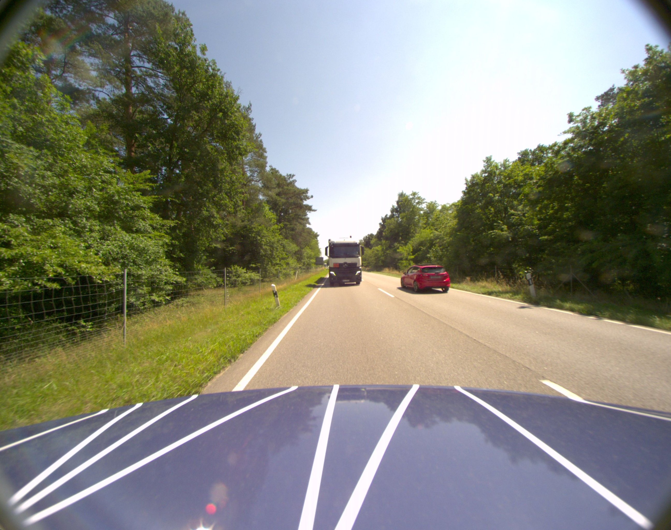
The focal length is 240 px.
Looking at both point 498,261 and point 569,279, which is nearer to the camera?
point 569,279

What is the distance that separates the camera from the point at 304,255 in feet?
176

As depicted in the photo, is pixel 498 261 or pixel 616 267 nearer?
pixel 616 267

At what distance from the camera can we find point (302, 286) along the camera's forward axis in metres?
18.6

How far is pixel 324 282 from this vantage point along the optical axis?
22.3m

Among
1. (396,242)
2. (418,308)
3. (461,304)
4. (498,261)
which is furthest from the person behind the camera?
(396,242)

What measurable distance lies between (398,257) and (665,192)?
138 ft

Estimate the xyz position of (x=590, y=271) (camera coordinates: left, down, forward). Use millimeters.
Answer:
(-10613, 150, 9859)

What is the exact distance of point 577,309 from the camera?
7.16 m

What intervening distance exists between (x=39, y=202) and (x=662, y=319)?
17.2 metres

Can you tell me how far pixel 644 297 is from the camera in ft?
30.3

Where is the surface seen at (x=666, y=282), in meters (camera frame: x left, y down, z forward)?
(-10.25, 0.46, 7.33)

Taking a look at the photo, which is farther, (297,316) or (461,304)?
(461,304)

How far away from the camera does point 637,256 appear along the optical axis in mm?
9160

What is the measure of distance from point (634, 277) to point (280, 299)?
13.3 m

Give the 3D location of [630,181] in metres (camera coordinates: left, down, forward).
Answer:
(-11.77, -3.44, 9.45)

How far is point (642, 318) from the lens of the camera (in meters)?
6.34

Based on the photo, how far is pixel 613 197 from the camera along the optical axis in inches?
358

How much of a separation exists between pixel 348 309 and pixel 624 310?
346 inches

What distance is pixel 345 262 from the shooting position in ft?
61.2

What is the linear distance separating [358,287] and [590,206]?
41.7ft

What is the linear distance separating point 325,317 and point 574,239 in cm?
1414

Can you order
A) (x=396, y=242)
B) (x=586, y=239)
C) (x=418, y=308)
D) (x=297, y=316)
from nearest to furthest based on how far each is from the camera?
1. (x=297, y=316)
2. (x=418, y=308)
3. (x=586, y=239)
4. (x=396, y=242)
